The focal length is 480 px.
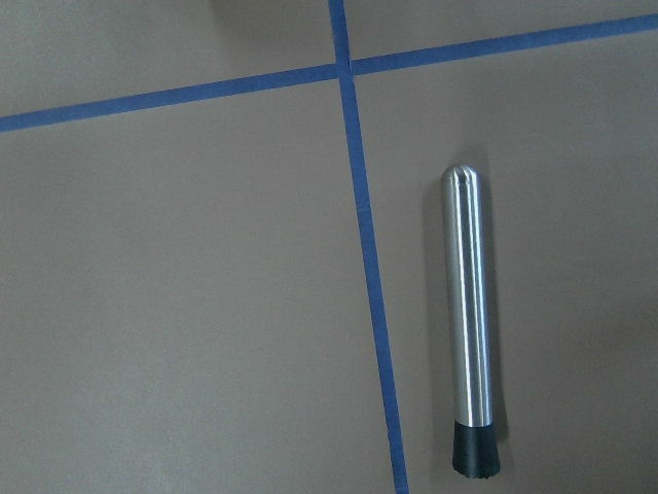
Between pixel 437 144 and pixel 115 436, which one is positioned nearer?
pixel 437 144

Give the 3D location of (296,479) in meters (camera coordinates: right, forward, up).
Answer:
(-0.024, 0.352, -0.169)

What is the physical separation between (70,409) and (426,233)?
0.945ft

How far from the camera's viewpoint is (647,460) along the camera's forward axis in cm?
34.2

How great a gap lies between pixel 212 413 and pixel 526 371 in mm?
227

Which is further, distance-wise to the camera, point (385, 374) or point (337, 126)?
point (385, 374)

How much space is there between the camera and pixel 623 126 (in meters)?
0.313

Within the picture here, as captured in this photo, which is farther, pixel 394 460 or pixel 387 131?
pixel 394 460

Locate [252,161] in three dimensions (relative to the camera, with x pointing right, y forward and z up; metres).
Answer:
(-0.052, 0.324, 0.060)

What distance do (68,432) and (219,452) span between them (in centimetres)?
11.4

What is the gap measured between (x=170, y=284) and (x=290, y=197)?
10.5cm

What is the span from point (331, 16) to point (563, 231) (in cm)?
21.0

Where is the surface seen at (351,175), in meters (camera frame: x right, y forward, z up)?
(0.015, 0.323, 0.050)

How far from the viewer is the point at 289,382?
1.126 feet

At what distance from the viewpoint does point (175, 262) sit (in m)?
0.335

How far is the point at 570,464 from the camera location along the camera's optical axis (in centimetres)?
34.4

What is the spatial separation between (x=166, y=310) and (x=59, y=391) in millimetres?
103

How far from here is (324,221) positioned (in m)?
0.328

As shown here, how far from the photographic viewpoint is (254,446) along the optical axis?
350 mm

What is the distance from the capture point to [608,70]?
0.309 metres

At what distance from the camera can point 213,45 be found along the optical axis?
0.315 metres
